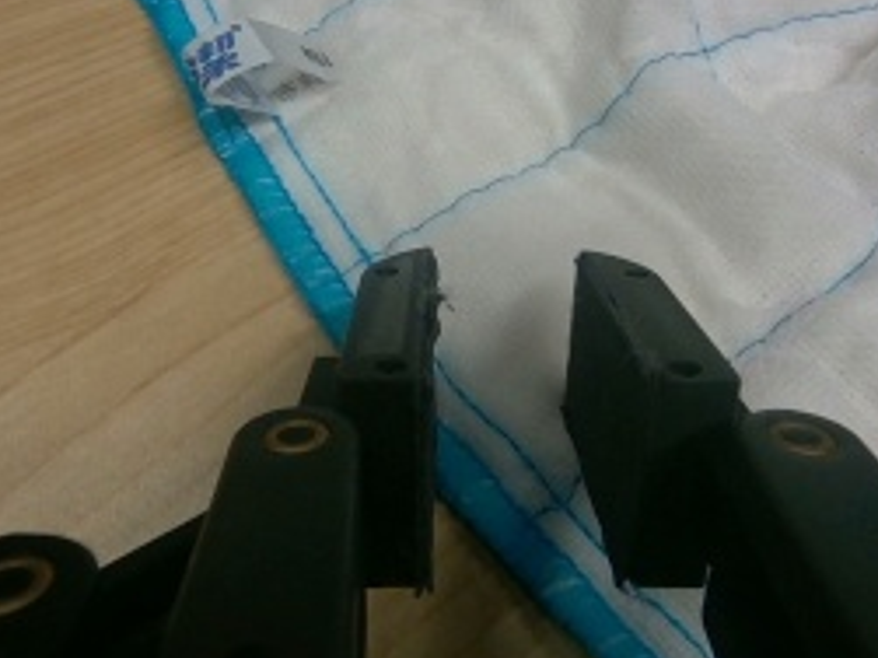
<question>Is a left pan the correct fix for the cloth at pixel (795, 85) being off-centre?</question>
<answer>no</answer>
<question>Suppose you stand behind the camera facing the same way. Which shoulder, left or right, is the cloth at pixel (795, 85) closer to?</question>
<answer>right</answer>
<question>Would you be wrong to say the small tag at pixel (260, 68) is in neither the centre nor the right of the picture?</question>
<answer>no</answer>
